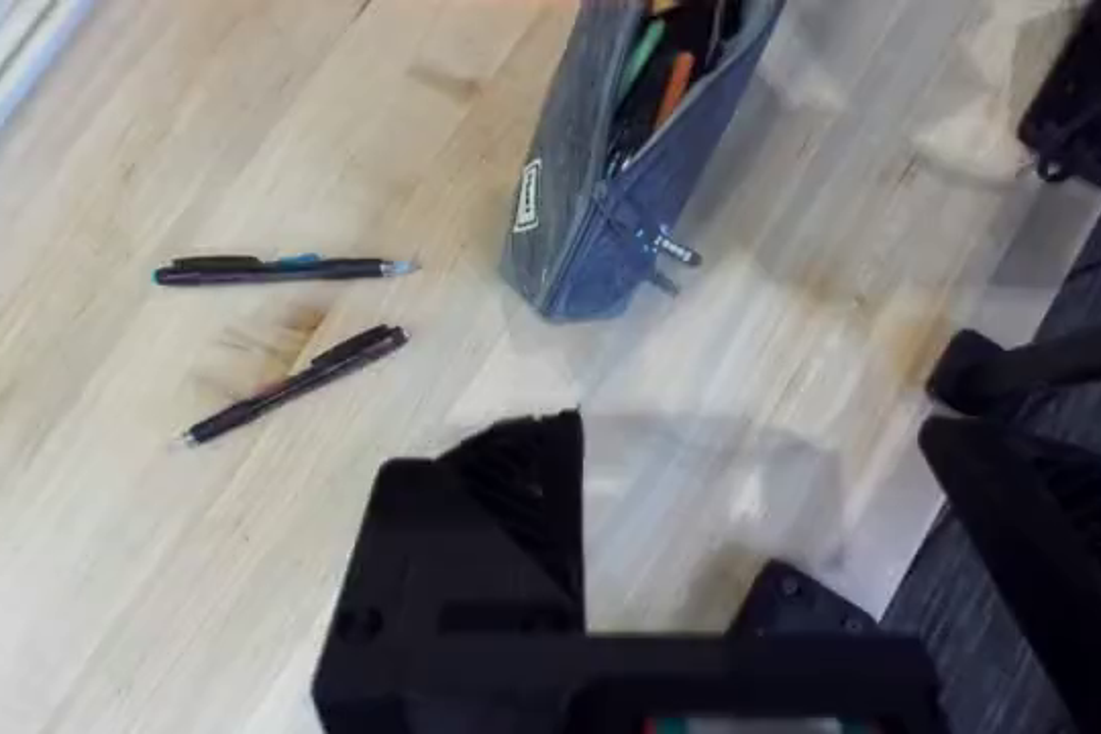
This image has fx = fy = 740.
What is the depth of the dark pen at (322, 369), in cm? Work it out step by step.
True size ≈ 13.3 cm
Opposite edges: (183, 439), (402, 330)
Size in the image = √((402 − 183)² + (439 − 330)²) = 245 px
Depth = focal length × true size / size in the image = 740 × 13.3 / 245 = 40.2 cm
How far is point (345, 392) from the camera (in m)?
0.423
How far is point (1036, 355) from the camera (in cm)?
36.5
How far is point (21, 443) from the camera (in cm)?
41.3
